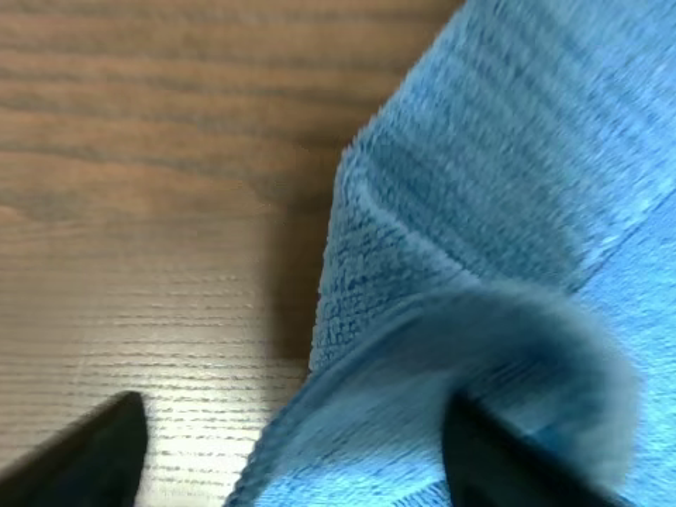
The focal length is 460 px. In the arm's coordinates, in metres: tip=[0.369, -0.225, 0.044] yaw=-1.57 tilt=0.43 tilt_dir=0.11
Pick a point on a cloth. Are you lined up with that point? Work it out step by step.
Cloth: pixel (535, 171)
Going straight down, the gripper lands at: (297, 351)
Offset right in the image ≈ 0.070 m
Offset up in the image ≈ 0.058 m
Image right, in the arm's axes = (cos(yaw), sin(yaw)) = (cos(-1.57), sin(-1.57)) = (0.001, -1.000)
Image up, in the arm's axes = (-sin(yaw), cos(yaw)) = (1.000, 0.001)
Move = offset right × image right + offset up × image up = 0.070 × (0.001, -1.000) + 0.058 × (1.000, 0.001) = (0.058, -0.070) m
Goal = tip + move = (0.369, -0.225) + (0.058, -0.070) = (0.427, -0.295) m
Length of the move = √(0.058² + (-0.070)²) = 0.091 m
Lined up (within 0.02 m)? 0.091 ≥ 0.02, so no
